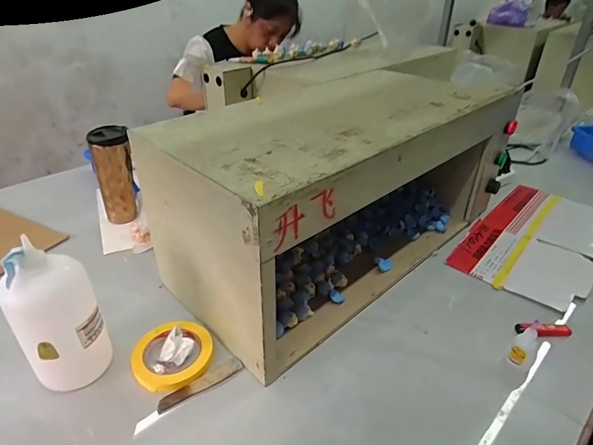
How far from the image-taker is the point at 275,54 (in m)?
0.953

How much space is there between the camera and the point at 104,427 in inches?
18.85

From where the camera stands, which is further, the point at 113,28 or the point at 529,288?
the point at 113,28

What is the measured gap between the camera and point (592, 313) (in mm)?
635

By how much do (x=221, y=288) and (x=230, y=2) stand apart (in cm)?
189.2

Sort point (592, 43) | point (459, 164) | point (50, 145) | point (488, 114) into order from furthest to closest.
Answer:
point (50, 145)
point (592, 43)
point (459, 164)
point (488, 114)

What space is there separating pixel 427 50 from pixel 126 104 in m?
1.595

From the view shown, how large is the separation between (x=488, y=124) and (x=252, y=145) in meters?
0.430

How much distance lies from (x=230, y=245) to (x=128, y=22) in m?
1.949

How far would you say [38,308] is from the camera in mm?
458

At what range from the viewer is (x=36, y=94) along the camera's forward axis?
1.800 metres

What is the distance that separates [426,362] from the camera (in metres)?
0.567

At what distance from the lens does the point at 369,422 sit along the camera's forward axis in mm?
482

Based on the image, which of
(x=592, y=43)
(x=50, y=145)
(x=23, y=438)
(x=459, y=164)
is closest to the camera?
(x=23, y=438)

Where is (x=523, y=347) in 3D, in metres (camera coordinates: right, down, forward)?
(0.308, 0.169, 0.540)

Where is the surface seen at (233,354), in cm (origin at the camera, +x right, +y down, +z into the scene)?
(-9.0, 19.0, 57.1)

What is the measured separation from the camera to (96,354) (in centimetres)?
52.0

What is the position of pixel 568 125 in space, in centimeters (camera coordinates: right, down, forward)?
(77.2, -27.5, 112.9)

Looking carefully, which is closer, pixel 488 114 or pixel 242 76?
pixel 488 114

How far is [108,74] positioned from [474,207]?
1.895 metres

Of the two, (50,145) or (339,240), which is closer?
(339,240)

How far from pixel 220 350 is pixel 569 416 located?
1.506 ft

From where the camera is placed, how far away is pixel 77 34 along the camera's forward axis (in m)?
1.860
